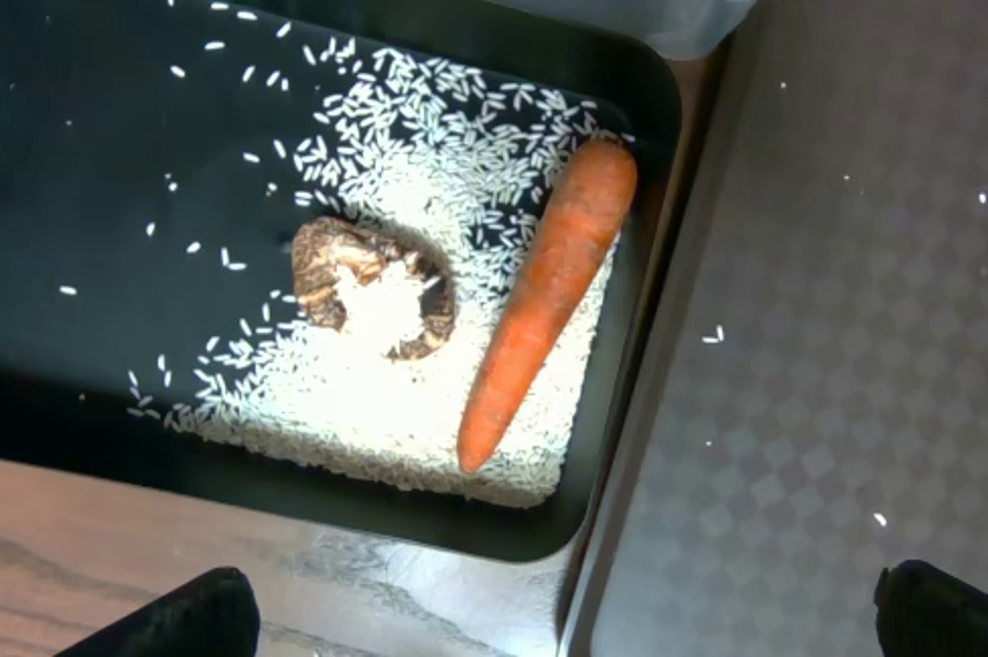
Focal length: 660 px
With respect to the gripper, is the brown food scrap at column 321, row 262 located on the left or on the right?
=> Left.
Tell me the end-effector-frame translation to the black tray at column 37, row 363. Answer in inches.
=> 8.1 in left, then 1.5 in down, then 6.2 in forward.
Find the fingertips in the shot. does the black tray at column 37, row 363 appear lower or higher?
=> Higher.
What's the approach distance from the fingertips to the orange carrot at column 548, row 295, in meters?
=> 0.155 m.
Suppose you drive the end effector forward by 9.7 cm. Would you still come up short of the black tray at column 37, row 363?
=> Yes.
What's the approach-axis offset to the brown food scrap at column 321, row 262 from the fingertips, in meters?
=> 0.155 m.
